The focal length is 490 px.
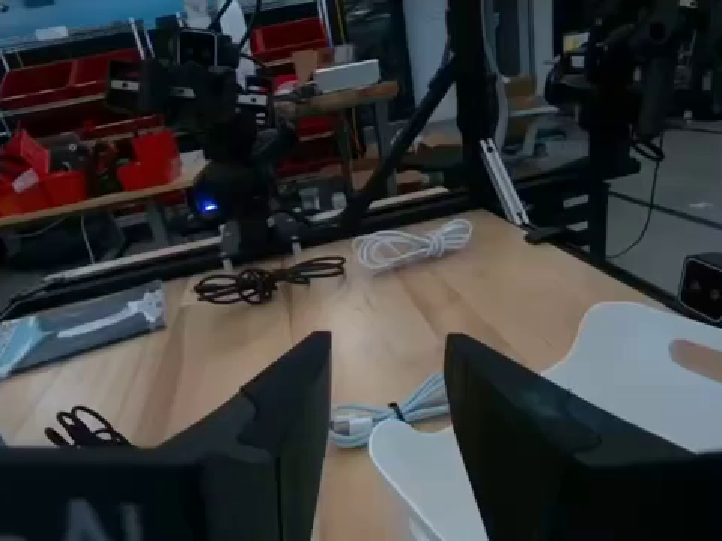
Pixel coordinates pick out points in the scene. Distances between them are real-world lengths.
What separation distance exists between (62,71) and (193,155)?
310.3 cm

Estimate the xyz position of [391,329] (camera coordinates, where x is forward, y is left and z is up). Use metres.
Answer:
(0.480, -0.030, -0.058)

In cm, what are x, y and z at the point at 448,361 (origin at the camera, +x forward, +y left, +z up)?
(10.4, -1.9, -1.9)

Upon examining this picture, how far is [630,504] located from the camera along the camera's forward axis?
49 mm

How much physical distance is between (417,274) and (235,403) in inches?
20.83

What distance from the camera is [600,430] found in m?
0.065

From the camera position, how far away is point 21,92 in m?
4.486

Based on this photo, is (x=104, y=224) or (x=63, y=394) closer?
(x=63, y=394)

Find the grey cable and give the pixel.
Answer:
(385, 414)

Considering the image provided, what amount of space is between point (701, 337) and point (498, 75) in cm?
56.5

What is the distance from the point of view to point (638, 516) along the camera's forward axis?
4.8cm

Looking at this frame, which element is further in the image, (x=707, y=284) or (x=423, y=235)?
(x=423, y=235)

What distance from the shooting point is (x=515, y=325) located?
0.452 meters

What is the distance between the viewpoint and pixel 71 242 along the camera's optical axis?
313.5cm

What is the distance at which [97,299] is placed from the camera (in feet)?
2.284

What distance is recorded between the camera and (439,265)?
0.606m

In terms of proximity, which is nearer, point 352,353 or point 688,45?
point 352,353

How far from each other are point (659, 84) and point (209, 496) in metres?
0.856
